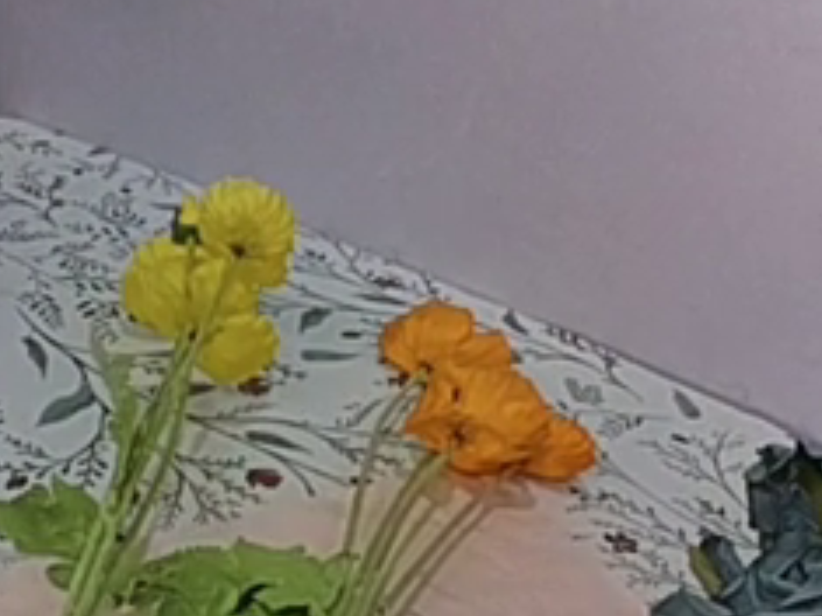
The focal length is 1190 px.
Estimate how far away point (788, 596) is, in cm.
33.9
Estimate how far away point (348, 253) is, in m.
0.693
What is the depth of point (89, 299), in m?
0.594
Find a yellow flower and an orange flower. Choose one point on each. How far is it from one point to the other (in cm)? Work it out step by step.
Yellow flower: at (239, 215), depth ≈ 47.5 cm
Orange flower: at (435, 337), depth ≈ 56.2 cm
Offset across the image ≈ 8.9 cm
Depth offset = 56.2 − 47.5 = 8.7 cm
Straight-line distance = √(offset across the image² + depth offset²) = √(8.9² + 8.7²) = 12.4 cm
